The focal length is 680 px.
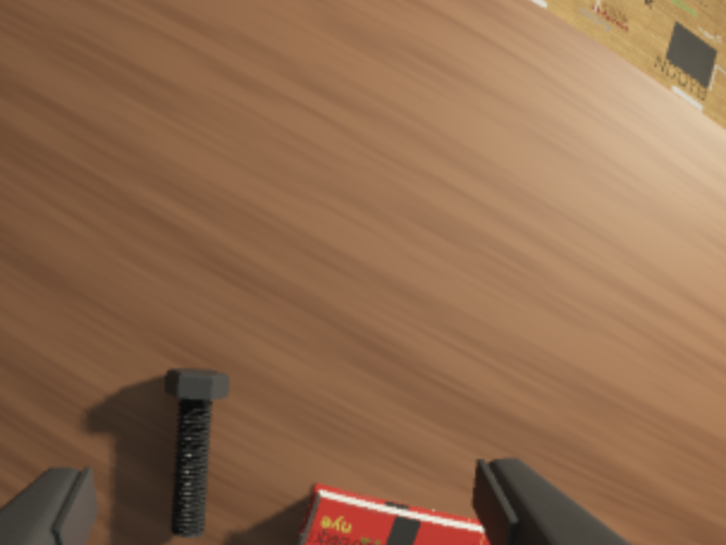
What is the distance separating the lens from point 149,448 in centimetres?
22.6

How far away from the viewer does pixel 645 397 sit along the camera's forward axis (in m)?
0.261

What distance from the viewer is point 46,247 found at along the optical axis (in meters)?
0.222

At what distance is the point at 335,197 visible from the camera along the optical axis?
241mm

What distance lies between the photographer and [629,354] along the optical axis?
10.22 inches

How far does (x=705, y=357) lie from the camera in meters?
0.267
